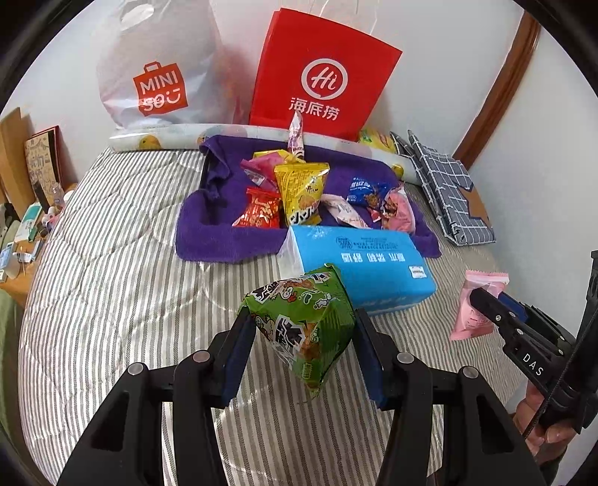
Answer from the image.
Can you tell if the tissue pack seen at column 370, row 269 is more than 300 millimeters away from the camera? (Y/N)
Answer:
N
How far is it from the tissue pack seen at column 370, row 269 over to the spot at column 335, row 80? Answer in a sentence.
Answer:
That's roughly 348 millimeters.
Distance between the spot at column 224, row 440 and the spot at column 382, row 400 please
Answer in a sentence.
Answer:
My estimate is 153 millimeters.
